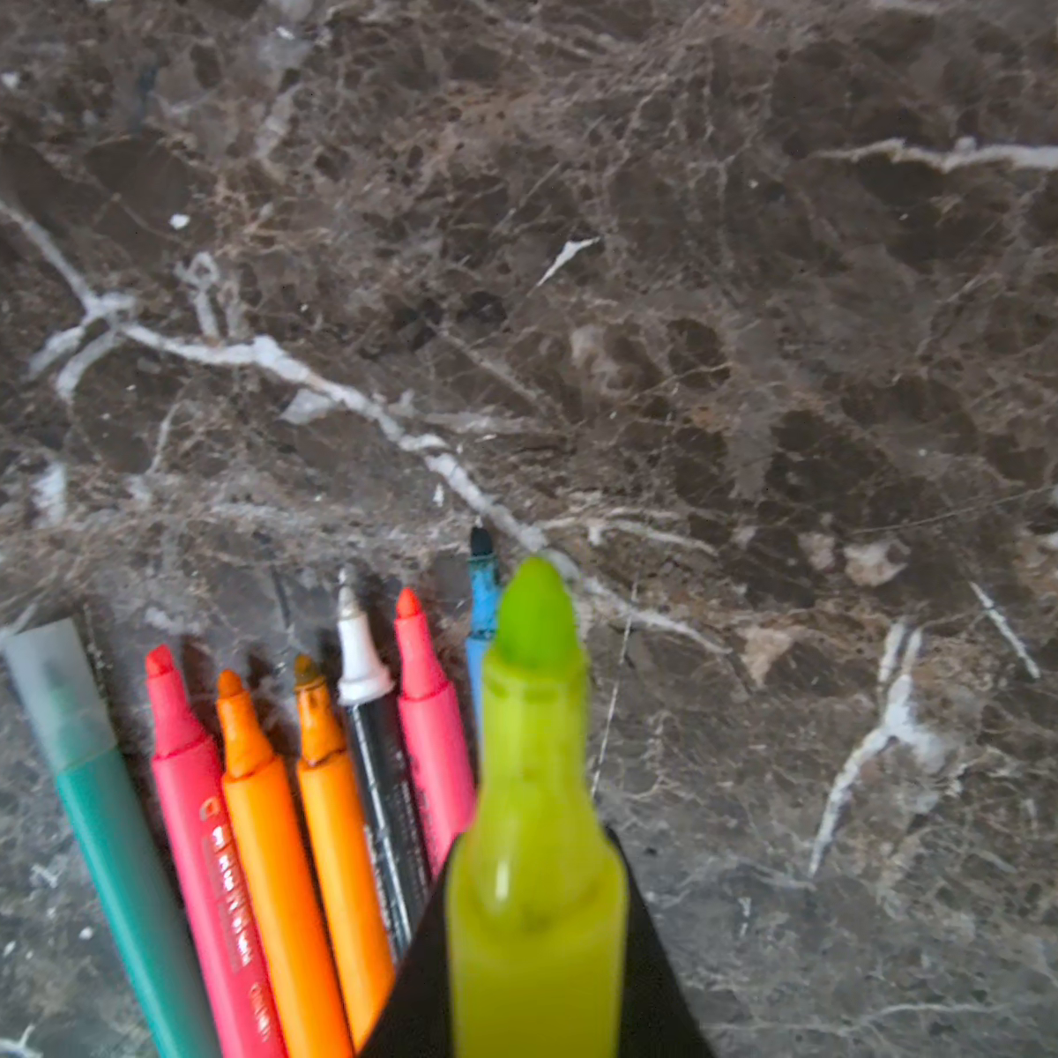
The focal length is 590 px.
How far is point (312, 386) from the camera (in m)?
0.158
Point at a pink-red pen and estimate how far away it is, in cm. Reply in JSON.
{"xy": [187, 758], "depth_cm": 15.6}
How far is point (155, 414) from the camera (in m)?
0.160
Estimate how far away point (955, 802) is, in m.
0.162
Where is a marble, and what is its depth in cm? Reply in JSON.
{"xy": [863, 317], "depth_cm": 15.3}
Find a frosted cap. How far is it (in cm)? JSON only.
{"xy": [57, 692], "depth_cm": 15.4}
